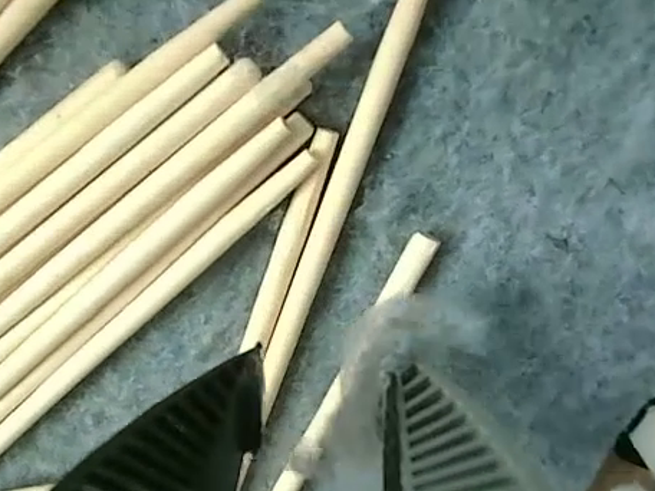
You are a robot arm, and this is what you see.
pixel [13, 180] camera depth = 0.130 metres
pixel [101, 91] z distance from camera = 0.124 metres
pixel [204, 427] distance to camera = 0.106 metres
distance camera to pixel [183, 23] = 0.124 metres
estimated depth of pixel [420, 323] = 0.140 metres
